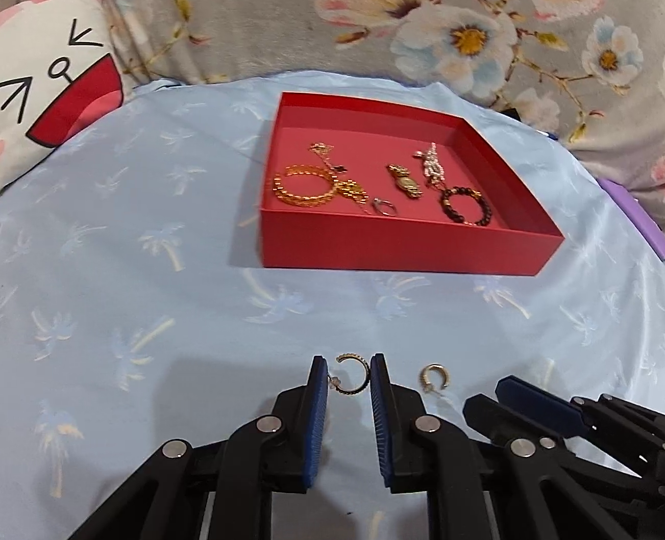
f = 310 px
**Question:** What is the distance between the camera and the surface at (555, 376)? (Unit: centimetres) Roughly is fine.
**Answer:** About 18 cm

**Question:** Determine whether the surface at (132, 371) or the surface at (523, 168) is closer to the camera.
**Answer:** The surface at (132, 371)

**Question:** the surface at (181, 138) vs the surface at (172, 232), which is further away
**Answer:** The surface at (181, 138)

